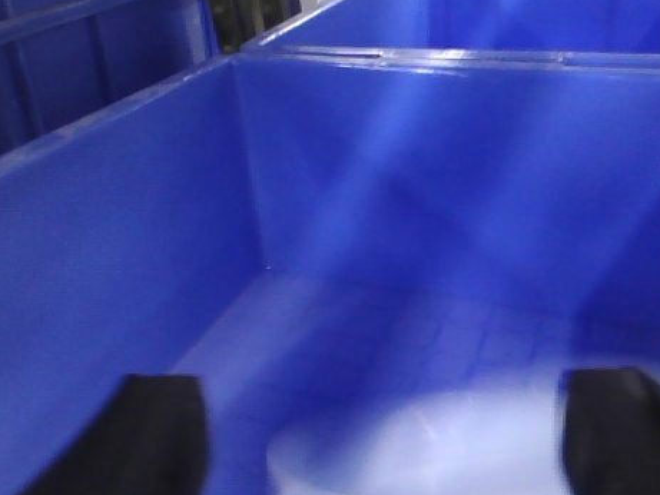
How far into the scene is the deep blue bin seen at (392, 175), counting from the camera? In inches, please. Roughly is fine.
It's roughly 19 in from the lens.
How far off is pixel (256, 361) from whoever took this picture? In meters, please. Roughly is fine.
It's about 0.48 m away.
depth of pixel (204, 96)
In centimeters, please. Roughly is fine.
Around 43 cm.
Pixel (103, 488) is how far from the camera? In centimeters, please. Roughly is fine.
The depth is 9 cm.
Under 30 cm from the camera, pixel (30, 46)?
No.
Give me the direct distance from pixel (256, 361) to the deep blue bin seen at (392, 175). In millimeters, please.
I'd say 156 mm.
